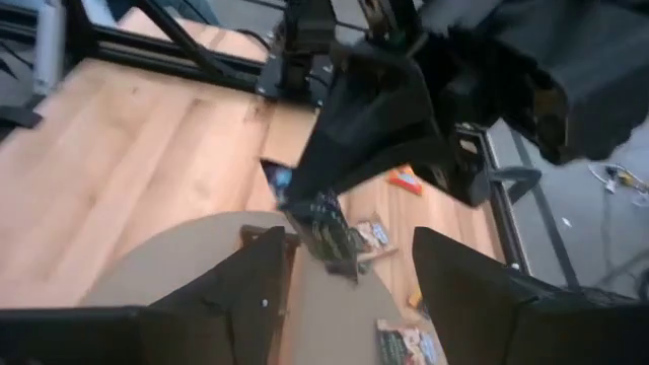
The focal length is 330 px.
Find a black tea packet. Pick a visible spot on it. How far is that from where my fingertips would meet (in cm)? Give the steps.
Where the fingertips would meet: at (353, 240), depth ≈ 10.9 cm
Black tea packet: at (316, 217), depth ≈ 15.2 cm
Forward = object depth - fingertip depth = 15.2 - 10.9 = 4.3 cm
Right of the fingertips ≈ -1.3 cm
Down from the fingertips ≈ -0.3 cm
Distance = √(forward² + right² + down²) = √(4.3² + (-1.3)² + (-0.3)²) = 4.5 cm
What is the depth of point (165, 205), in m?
0.429
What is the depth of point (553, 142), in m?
0.135
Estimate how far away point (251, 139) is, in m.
0.526
